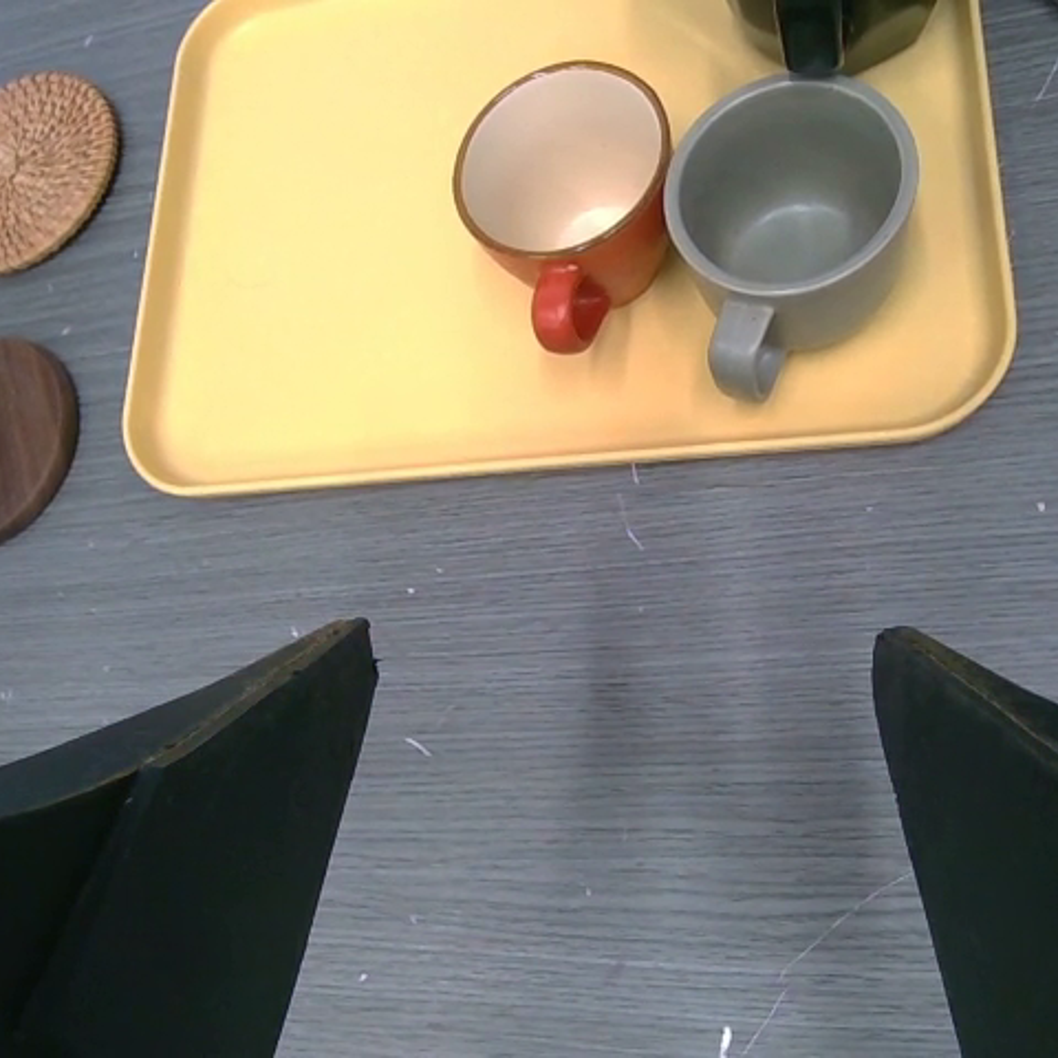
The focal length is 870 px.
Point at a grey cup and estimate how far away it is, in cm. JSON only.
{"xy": [792, 181], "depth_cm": 26.4}
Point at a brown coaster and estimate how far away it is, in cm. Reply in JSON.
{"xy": [9, 417], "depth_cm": 34.2}
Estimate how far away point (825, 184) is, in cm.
26.1
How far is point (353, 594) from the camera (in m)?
0.293
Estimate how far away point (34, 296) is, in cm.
36.2
